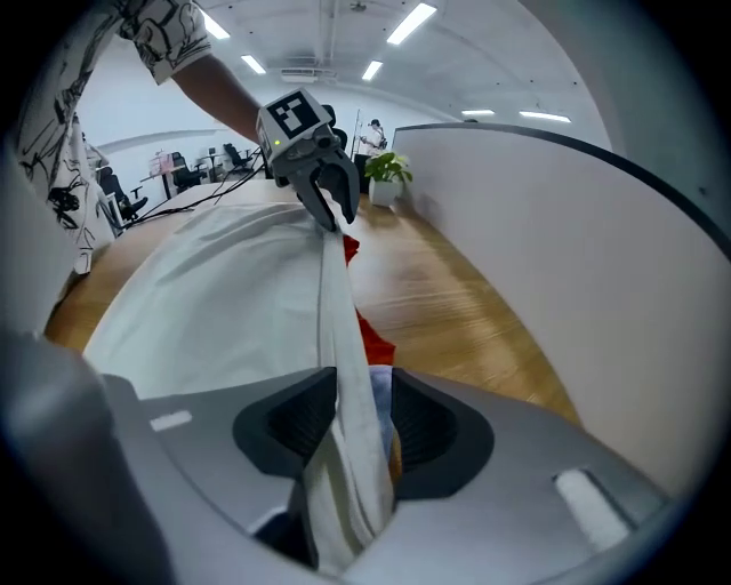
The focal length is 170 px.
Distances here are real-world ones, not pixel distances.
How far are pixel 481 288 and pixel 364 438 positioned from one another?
252 millimetres

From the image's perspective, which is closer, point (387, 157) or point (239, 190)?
point (387, 157)

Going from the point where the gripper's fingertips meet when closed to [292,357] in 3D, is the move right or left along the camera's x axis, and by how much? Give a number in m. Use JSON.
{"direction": "left", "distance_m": 0.047}

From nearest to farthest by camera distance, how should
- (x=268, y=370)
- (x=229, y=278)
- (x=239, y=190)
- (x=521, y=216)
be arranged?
(x=268, y=370) → (x=229, y=278) → (x=521, y=216) → (x=239, y=190)

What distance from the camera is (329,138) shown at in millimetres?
190

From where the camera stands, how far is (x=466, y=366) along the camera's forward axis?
140 millimetres

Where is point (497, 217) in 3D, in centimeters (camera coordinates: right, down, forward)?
(21.6, -11.2, 23.2)

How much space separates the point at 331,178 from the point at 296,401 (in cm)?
29.1

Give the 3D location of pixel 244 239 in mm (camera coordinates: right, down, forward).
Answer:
(-166, -64, 207)

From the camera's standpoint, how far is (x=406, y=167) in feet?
1.236

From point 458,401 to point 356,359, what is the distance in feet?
0.281

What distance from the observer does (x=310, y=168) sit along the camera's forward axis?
0.209 meters

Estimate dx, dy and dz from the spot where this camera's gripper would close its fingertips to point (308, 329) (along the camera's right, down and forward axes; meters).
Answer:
(-0.040, -0.016, 0.032)

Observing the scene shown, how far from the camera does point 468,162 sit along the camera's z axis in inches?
10.56

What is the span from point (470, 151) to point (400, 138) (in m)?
0.391

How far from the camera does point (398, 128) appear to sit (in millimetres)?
527

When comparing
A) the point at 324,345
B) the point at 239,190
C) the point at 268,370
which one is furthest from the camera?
the point at 239,190

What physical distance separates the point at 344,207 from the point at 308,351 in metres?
0.215

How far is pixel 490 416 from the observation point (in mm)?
44

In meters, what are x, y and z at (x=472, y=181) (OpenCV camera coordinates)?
(0.205, -0.200, 0.270)

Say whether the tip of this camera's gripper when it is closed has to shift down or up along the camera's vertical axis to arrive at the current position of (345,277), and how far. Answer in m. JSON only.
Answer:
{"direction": "up", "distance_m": 0.063}

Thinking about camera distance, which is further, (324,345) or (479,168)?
(479,168)

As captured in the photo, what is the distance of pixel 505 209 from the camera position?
0.706 feet

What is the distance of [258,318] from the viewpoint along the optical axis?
134 millimetres

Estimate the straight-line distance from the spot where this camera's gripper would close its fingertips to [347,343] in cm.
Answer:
2.9

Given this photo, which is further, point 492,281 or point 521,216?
point 492,281

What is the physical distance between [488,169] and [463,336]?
287mm
